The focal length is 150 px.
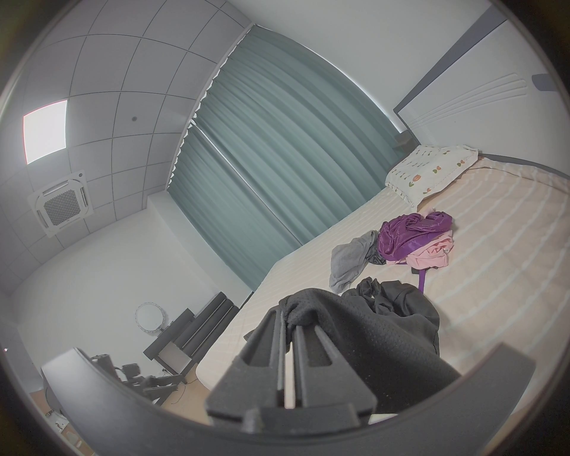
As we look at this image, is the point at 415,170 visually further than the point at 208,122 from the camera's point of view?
No

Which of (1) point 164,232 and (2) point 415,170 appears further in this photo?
(1) point 164,232

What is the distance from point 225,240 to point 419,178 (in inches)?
106.43

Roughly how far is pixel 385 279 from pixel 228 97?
2421mm

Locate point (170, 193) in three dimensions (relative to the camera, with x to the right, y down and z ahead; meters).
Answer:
(-2.444, -0.744, 2.777)

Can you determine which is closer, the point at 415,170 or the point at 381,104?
the point at 415,170

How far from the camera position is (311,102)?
4.292ft

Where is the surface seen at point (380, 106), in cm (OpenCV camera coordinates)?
(91.0, -114.9, 106.6)

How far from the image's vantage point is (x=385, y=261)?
51.7 centimetres

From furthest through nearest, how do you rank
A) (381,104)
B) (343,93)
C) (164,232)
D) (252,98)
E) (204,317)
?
(164,232), (204,317), (252,98), (343,93), (381,104)

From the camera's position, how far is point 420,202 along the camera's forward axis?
0.547 m

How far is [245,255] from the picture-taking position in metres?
2.581

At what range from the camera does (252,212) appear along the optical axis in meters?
2.140

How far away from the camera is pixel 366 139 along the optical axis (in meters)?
1.288

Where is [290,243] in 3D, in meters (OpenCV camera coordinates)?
(0.082, 0.207, 2.116)

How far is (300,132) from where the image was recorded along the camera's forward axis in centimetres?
148.1

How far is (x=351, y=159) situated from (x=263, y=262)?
6.405 ft

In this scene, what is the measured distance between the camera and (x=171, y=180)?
8.512 feet

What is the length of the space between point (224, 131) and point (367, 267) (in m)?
2.210

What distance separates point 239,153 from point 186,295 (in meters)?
2.540

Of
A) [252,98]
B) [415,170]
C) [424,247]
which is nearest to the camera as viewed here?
[424,247]

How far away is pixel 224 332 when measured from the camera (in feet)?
3.521

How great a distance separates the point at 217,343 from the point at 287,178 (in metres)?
1.762
